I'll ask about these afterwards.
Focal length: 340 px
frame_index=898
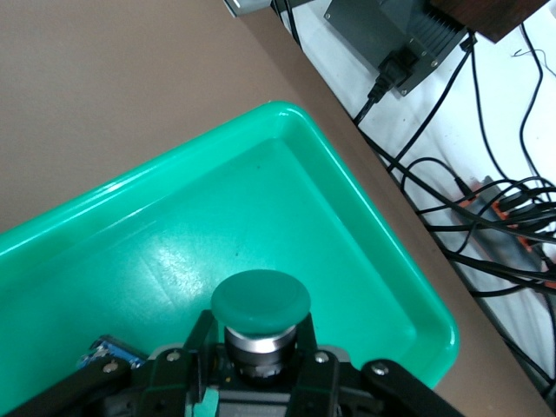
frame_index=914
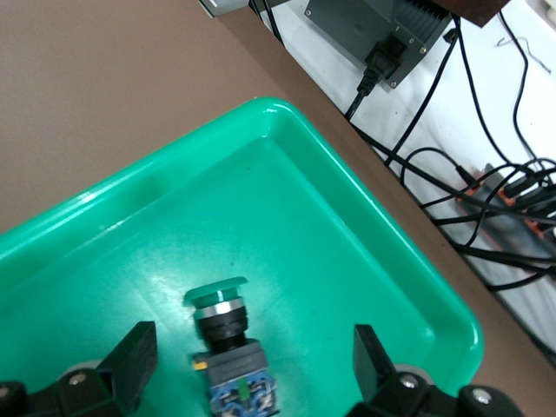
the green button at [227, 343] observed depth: 19.0 cm.
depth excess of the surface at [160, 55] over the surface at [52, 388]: 16.8 cm.
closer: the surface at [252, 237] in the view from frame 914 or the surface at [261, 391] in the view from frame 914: The surface at [261, 391] in the view from frame 914.
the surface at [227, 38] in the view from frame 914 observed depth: 29.8 cm.
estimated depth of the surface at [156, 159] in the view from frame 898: 23.3 cm.
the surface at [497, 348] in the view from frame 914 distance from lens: 27.1 cm.
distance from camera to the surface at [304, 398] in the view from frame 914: 21.7 cm.
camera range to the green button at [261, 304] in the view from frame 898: 12.4 cm.
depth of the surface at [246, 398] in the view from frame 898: 11.4 cm.
